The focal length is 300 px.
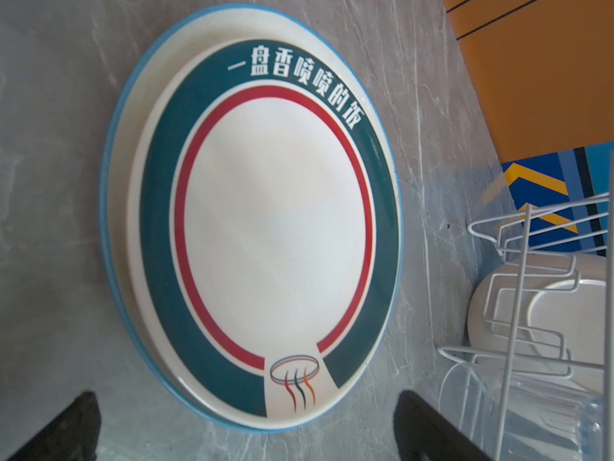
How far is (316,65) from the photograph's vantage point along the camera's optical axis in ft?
0.578

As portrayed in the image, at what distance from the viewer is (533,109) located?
1.577ft

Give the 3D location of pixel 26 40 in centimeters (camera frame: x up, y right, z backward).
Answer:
(6.8, -10.6, -9.7)

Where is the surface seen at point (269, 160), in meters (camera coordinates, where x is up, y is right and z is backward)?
(0.036, -0.022, -0.168)

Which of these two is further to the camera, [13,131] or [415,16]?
[415,16]

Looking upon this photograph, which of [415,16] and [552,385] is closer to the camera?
[552,385]

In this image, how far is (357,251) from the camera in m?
0.211

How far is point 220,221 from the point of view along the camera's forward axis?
0.143 metres

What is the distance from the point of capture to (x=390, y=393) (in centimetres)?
26.3

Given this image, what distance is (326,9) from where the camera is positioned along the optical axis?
231mm

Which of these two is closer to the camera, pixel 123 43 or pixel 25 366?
pixel 25 366

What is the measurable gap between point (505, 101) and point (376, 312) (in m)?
0.416

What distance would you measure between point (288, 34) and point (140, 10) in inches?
2.92

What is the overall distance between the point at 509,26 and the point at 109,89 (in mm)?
473

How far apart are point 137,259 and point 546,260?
1.330 ft

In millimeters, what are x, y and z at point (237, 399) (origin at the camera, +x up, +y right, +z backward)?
(-69, -31, -128)

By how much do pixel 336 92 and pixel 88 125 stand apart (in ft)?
0.450

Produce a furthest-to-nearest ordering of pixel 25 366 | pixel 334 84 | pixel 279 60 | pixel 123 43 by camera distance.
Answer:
pixel 334 84 > pixel 279 60 > pixel 123 43 > pixel 25 366

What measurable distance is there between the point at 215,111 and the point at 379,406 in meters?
0.234

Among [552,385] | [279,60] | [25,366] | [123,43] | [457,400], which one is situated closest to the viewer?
[25,366]

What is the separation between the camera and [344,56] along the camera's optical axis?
0.795ft

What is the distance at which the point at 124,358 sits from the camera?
117 millimetres

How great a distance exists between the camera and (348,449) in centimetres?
22.1
